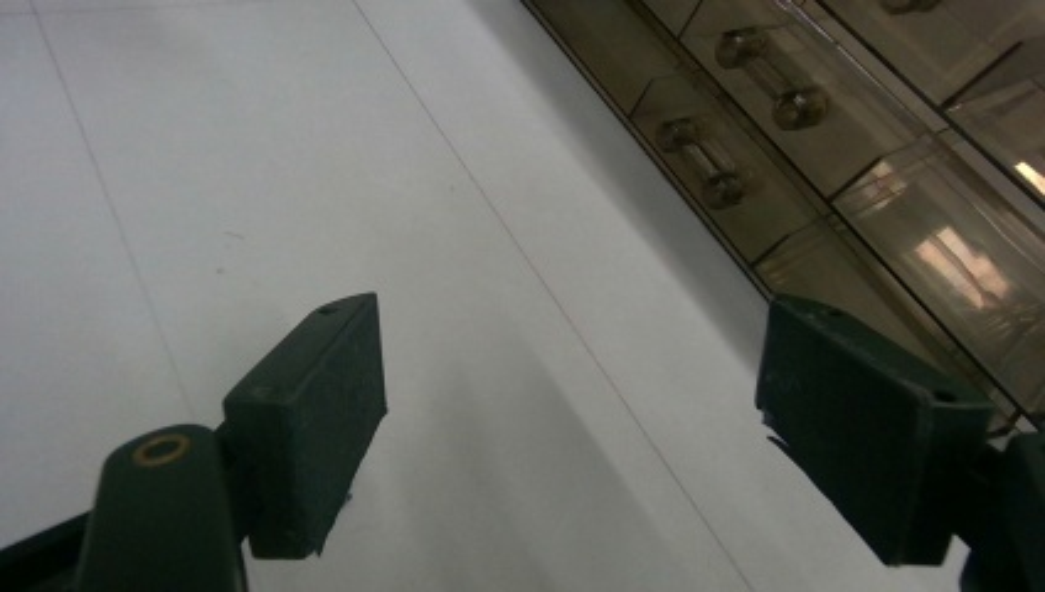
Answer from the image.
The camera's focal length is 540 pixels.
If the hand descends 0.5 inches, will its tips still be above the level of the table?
yes

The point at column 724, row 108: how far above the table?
The point at column 724, row 108 is 1.4 inches above the table.

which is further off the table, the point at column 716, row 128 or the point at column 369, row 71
The one that's higher is the point at column 716, row 128.

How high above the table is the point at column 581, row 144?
Relative to the table, the height of the point at column 581, row 144 is 0.0 inches.

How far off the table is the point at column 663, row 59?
Measured up from the table, the point at column 663, row 59 is at 1.1 inches.

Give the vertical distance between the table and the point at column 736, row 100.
Measured up from the table, the point at column 736, row 100 is at 1.6 inches.

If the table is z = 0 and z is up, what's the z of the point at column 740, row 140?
Relative to the table, the height of the point at column 740, row 140 is 1.2 inches.

